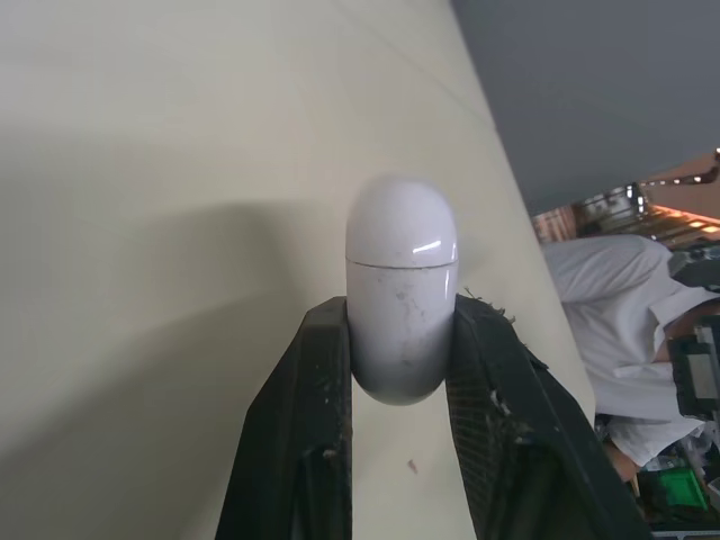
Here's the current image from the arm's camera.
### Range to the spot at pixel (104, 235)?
0.087 meters

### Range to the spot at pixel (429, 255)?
0.075 meters

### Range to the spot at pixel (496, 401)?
0.063 meters

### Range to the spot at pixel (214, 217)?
0.111 meters

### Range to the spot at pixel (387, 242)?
0.074 meters

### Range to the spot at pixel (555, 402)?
0.063 meters

